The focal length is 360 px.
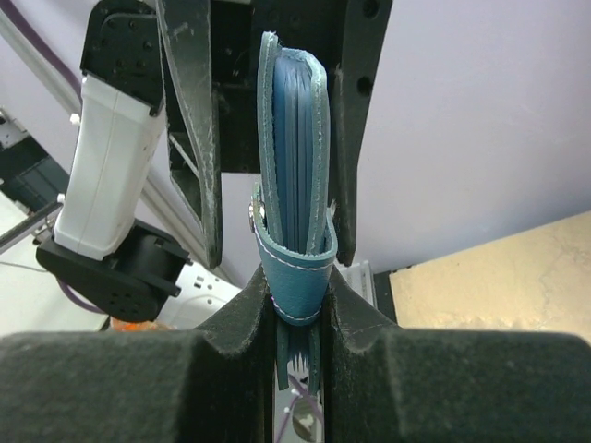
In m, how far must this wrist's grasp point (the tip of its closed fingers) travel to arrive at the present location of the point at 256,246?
0.61

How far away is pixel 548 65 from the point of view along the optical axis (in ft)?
1.68

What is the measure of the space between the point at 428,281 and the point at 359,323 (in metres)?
0.61

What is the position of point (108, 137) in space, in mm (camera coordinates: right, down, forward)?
(-149, -68, 278)

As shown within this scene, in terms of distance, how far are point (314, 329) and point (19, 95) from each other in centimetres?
97.5

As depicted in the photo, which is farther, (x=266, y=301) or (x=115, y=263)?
(x=115, y=263)

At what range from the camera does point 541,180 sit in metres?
0.61

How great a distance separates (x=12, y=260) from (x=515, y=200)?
1.30 m

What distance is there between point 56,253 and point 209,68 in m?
0.27

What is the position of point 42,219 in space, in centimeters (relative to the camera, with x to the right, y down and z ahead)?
(-72.9, -2.0, 100.6)

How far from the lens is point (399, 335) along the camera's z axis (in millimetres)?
35

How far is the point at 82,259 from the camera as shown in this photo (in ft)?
1.10

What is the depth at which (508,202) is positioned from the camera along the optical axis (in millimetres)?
639

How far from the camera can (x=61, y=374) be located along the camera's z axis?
32 mm

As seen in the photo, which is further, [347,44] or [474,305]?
[474,305]

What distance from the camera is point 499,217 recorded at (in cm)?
65.8

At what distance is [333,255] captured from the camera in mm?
90

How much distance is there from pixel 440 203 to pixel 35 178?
3.04 m

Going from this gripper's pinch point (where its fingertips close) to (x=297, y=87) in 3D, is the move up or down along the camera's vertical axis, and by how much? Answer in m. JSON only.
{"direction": "up", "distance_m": 0.048}

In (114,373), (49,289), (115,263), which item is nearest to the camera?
(114,373)

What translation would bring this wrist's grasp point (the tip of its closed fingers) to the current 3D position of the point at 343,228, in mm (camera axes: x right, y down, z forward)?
(19, -15, 7)

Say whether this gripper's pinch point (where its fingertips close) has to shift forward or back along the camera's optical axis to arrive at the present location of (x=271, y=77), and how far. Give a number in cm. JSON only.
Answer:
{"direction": "back", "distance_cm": 6.4}

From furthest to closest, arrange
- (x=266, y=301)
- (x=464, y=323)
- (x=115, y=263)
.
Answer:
(x=464, y=323) → (x=115, y=263) → (x=266, y=301)

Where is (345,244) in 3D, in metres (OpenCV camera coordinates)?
(0.019, 0.008, 0.157)

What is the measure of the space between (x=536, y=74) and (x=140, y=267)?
0.59 meters

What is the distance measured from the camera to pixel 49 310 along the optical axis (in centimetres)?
242.2

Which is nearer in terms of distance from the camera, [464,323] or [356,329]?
[356,329]
